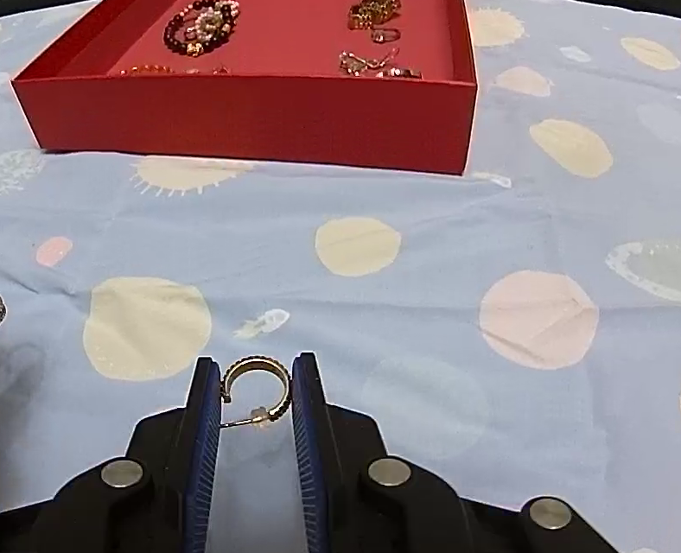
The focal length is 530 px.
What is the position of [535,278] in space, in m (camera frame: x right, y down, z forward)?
(0.078, 0.002, 0.203)

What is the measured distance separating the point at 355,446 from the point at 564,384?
11.5 cm

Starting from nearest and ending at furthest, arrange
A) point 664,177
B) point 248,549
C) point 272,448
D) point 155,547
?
1. point 155,547
2. point 248,549
3. point 272,448
4. point 664,177

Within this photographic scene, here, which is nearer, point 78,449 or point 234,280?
point 78,449

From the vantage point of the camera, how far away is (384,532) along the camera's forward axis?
0.236ft

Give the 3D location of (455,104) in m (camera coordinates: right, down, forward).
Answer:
(0.051, -0.071, 0.215)

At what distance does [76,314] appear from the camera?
197 mm

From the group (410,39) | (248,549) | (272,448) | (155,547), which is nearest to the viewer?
(155,547)

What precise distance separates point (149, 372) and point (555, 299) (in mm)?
155

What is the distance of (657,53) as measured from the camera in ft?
1.079

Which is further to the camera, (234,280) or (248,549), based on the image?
(234,280)

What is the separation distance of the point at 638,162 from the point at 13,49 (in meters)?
0.494

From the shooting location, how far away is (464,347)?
0.608 ft

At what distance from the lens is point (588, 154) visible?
0.828 feet

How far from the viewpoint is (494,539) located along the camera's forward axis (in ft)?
0.233

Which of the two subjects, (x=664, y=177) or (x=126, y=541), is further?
(x=664, y=177)

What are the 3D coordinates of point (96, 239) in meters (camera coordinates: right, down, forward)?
(-0.111, -0.016, 0.224)

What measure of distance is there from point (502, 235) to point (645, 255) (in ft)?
0.225

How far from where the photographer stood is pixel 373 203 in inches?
9.16

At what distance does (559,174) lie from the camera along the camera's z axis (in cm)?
24.2

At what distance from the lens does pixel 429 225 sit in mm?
223

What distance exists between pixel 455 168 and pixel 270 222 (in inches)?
3.49

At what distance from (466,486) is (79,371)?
5.59 inches
